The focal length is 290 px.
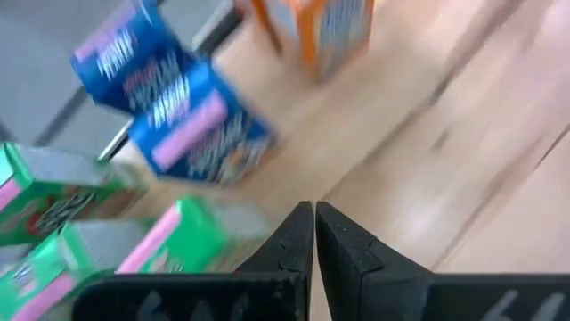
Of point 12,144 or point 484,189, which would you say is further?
point 484,189

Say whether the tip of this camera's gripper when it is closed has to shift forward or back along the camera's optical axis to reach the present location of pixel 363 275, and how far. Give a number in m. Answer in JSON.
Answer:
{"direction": "back", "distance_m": 0.052}

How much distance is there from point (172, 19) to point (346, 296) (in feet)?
5.487

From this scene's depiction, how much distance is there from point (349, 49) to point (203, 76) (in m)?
0.148

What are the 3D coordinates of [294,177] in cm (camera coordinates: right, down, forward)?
(0.7, 1.4, 28.4)

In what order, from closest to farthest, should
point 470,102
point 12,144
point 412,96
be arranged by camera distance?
point 12,144 → point 412,96 → point 470,102

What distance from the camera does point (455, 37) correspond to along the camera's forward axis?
1.039 feet

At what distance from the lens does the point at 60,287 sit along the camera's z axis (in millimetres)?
176

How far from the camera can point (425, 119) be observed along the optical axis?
0.309 meters

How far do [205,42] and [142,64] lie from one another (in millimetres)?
178

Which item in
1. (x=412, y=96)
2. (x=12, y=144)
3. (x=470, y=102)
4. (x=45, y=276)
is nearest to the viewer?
(x=45, y=276)

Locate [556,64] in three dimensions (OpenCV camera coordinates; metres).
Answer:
(0.275, -0.101, 0.292)

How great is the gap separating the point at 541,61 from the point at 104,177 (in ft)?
1.470

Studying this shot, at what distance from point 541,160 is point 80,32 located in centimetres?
199.8

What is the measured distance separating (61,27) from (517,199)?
6.950 feet

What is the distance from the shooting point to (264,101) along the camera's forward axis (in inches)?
11.88

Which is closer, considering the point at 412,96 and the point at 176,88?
the point at 176,88

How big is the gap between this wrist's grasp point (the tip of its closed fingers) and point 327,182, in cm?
17.0

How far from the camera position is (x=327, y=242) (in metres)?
0.082

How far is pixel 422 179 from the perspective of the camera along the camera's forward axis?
301mm

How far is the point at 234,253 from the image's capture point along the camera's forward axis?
18.8 cm

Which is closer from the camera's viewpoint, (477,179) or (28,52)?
(477,179)

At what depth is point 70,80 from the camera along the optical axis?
4.953 feet

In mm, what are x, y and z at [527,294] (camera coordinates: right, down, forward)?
(30, 16, 35)

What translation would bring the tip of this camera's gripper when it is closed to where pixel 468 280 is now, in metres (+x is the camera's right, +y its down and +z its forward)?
(0.012, -0.005, -0.075)

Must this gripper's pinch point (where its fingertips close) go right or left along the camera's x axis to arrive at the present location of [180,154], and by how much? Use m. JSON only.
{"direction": "left", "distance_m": 0.075}

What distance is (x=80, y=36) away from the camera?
1545 millimetres
